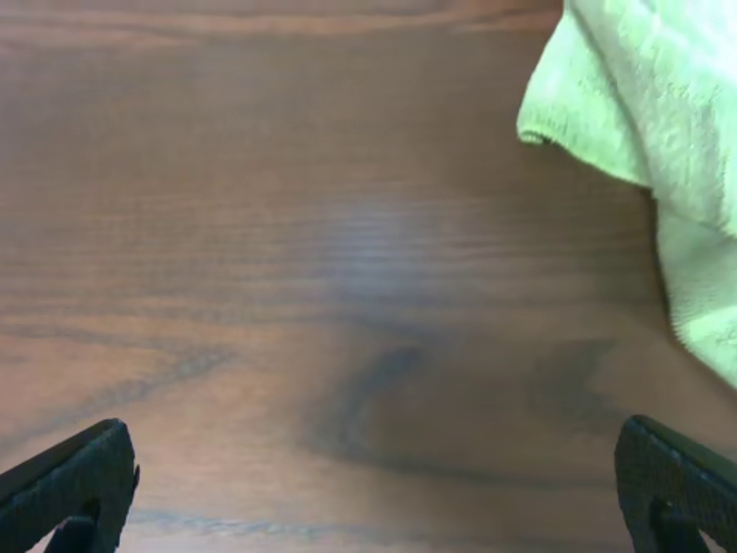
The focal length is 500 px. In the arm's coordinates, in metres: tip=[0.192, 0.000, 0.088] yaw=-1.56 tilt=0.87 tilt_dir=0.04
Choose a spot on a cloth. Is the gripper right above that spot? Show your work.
Cloth: at (697, 94)
Spot straight below the gripper: (376, 482)
Error right in the picture ~ 0.115 m
Error up in the picture ~ 0.127 m
Picture right, in the arm's axes = (cos(yaw), sin(yaw)) = (cos(-1.56), sin(-1.56)) = (0.011, -1.000)
Picture up, in the arm's axes = (-sin(yaw), cos(yaw)) = (1.000, 0.011)
Move = error right * picture right + error up * picture up = 0.115 * (0.011, -1.000) + 0.127 * (1.000, 0.011) = (0.128, -0.114) m
Goal = tip + move = (0.192, 0.000) + (0.128, -0.114) = (0.320, -0.114) m
Length of the move = sqrt(0.128**2 + (-0.114)**2) = 0.171 m
Lined up (within 0.02 m)? 0.171 >= 0.02, so no
